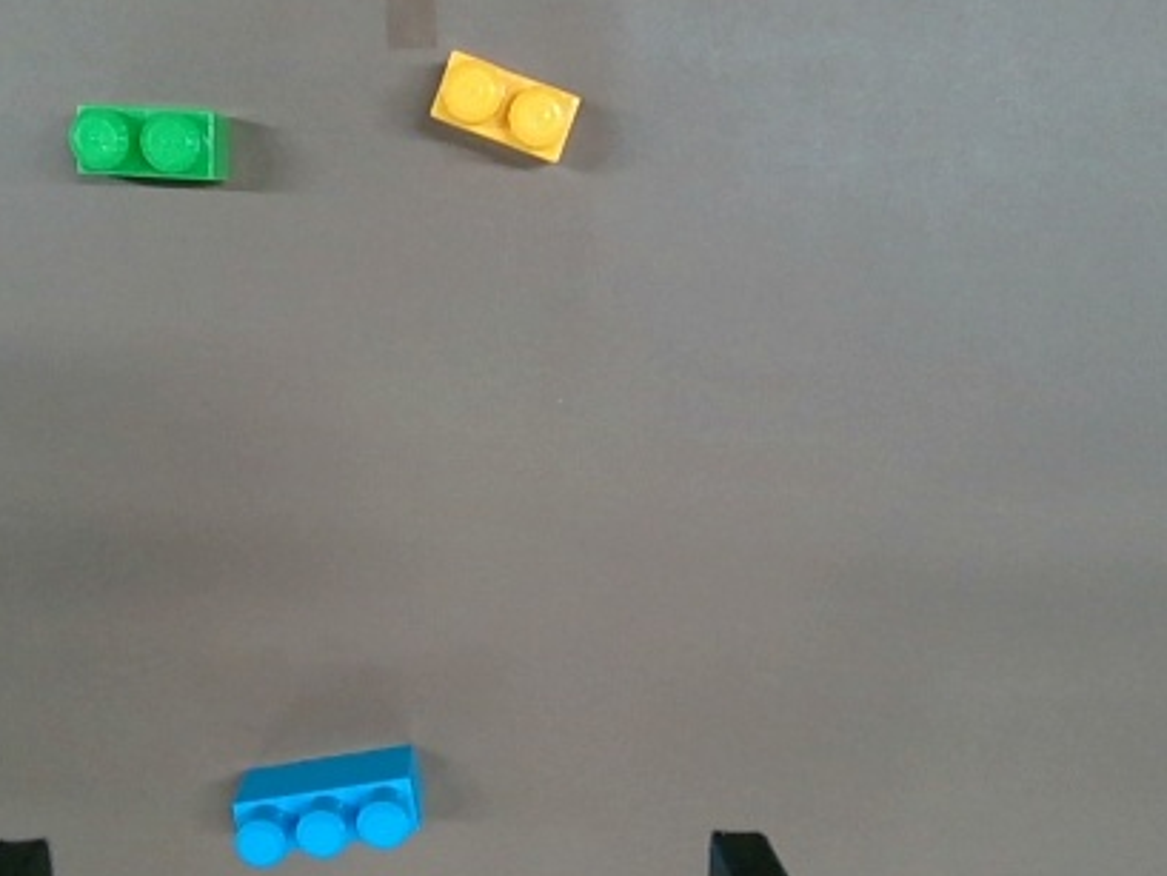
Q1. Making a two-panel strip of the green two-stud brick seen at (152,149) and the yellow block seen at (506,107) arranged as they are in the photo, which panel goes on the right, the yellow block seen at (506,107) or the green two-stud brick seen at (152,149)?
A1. The yellow block.

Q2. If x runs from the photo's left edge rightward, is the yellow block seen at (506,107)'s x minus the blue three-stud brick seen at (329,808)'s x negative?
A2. No.

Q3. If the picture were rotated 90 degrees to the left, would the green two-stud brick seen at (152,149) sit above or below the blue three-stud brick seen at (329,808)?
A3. Below.

